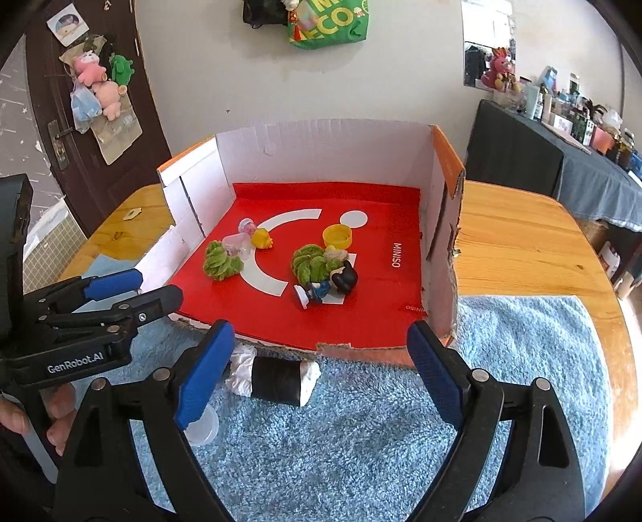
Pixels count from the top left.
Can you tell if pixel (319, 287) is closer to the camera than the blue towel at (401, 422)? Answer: No
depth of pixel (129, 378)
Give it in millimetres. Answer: About 163 millimetres
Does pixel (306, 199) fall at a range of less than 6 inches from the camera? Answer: No
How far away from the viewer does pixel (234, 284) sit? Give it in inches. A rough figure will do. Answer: About 9 inches
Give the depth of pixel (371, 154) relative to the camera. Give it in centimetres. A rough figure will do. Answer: About 26 centimetres
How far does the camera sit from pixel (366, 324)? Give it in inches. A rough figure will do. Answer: About 7 inches
